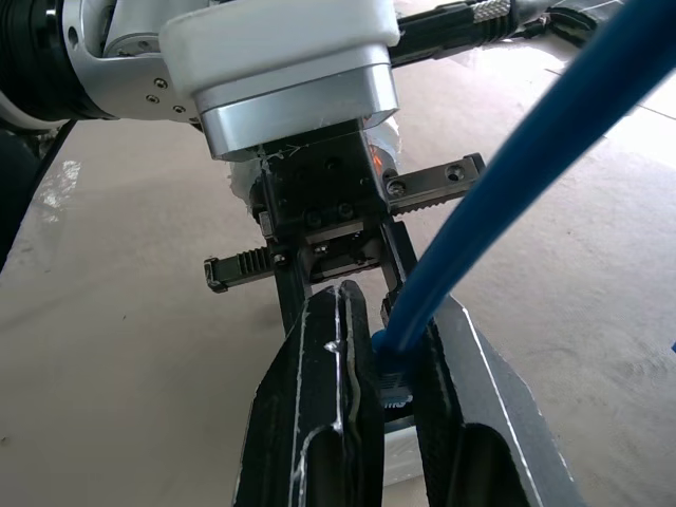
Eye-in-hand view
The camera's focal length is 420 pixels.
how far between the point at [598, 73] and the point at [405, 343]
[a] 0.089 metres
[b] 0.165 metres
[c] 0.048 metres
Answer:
c
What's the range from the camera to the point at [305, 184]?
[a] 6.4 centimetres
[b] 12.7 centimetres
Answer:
b
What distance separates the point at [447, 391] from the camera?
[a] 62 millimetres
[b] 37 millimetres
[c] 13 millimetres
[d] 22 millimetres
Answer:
a
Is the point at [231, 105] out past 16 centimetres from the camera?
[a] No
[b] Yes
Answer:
a
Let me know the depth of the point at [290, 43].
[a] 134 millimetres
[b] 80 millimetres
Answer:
b
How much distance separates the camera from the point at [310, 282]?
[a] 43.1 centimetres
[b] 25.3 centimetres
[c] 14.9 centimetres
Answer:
c
